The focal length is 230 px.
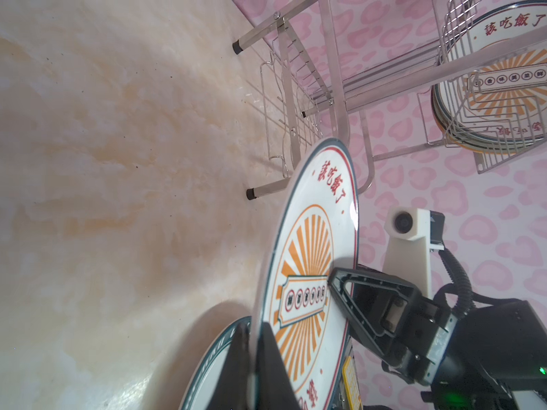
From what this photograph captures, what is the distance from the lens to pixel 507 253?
62.0 centimetres

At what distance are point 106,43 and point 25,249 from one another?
0.543 ft

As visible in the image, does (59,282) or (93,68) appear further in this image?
(93,68)

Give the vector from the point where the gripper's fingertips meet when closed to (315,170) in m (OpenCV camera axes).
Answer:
(0.035, -0.071, 0.053)

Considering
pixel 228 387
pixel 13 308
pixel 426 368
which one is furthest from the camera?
pixel 426 368

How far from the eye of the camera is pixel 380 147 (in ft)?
2.446

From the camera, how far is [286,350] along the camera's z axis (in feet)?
0.433

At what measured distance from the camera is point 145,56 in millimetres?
216

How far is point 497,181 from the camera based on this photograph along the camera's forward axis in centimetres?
63.0

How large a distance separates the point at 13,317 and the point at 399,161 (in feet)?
2.687

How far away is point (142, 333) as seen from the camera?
177mm

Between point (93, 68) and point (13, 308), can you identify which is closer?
point (13, 308)

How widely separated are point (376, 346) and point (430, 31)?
729 millimetres

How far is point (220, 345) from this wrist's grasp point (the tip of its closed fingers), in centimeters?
16.7

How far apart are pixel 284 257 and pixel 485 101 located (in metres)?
0.426

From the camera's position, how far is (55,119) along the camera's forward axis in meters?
0.144

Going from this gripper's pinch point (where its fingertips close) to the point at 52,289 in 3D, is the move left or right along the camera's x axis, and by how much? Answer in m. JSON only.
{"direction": "left", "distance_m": 0.129}

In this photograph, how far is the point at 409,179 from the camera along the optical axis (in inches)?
28.01

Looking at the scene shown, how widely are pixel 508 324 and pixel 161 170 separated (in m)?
0.343

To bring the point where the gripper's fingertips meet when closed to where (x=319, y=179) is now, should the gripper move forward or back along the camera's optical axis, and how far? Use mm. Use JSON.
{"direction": "forward", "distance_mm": 64}

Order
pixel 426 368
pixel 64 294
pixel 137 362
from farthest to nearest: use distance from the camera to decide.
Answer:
1. pixel 426 368
2. pixel 137 362
3. pixel 64 294

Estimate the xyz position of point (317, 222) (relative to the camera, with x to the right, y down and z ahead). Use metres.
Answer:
(0.030, 0.011, 0.165)

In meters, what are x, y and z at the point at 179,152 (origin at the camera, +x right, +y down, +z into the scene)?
(-0.101, -0.052, 0.237)

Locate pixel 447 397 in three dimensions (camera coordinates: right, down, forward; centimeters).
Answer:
(17.8, 18.5, 25.5)

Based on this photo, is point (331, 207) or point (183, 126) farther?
point (183, 126)

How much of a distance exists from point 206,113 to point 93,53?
0.129 meters

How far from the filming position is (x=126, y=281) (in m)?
0.172
